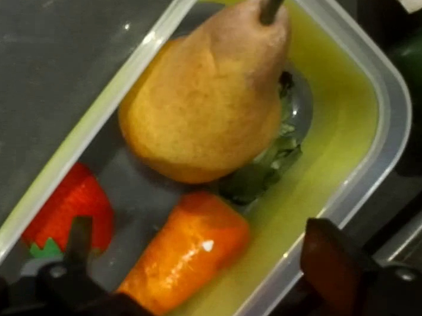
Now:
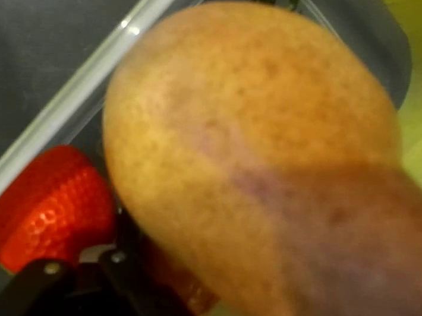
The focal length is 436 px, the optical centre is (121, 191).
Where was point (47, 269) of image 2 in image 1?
on the gripper
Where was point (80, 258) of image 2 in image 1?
moved
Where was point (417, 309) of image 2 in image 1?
on the gripper
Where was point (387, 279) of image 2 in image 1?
on the gripper
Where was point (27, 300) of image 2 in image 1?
on the gripper
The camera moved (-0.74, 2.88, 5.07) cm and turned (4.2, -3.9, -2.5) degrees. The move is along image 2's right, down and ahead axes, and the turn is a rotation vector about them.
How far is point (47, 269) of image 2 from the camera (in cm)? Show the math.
In image 1: it moves with the camera, so can't triangulate
Estimated depth ≈ 11.5 cm
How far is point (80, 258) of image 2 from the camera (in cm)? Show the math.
In image 1: it moved, so can't triangulate
Estimated depth ≈ 13.9 cm
